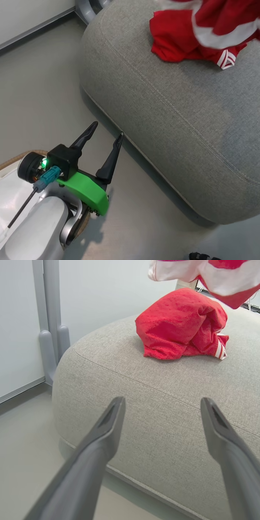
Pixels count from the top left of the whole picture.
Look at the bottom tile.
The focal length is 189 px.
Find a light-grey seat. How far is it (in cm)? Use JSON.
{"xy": [181, 395], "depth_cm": 30.1}
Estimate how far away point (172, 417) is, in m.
0.30
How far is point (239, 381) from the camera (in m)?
0.33
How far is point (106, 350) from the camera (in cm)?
34.4
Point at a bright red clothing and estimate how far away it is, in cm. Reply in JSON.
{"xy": [181, 325], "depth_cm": 30.5}
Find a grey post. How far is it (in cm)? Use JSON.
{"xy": [49, 337], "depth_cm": 56.6}
